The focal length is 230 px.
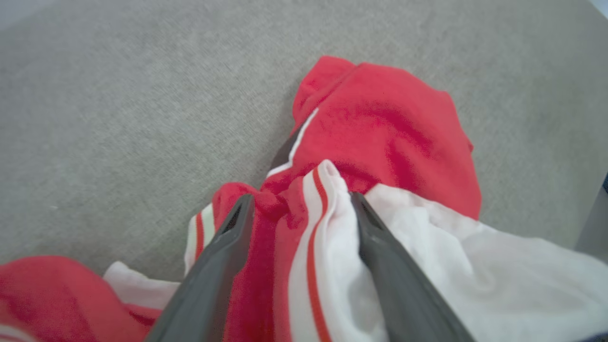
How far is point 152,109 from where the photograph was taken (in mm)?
153

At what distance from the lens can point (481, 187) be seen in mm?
176

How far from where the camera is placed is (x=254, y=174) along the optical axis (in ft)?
0.49

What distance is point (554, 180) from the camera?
0.651 feet

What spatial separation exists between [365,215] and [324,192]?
1.8cm

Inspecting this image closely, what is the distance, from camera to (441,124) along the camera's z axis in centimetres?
12.1

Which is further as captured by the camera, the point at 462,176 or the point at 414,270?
the point at 462,176

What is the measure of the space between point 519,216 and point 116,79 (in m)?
0.32

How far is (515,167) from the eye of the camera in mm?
189

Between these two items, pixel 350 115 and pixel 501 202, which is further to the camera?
pixel 501 202

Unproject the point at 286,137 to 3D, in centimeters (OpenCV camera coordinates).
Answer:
(-1.1, -1.9, 15.8)

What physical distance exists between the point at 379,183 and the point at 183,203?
0.11m

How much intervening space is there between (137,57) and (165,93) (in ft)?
0.13

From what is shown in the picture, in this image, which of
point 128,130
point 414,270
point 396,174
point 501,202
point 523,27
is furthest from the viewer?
point 523,27

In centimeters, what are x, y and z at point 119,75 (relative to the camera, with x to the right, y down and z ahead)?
(-12.8, -6.3, 15.9)

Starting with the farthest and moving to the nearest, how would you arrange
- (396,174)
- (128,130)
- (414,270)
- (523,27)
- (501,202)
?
(523,27)
(501,202)
(128,130)
(396,174)
(414,270)

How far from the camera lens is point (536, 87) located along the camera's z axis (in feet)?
0.71

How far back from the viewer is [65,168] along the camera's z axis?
0.447ft

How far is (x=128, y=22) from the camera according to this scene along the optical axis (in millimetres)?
175

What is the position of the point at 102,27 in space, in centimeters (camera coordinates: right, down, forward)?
(-15.4, -10.7, 17.2)

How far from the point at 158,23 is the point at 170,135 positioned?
0.323 feet

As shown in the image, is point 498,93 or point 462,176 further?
point 498,93

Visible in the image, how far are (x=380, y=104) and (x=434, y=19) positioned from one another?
0.552 feet
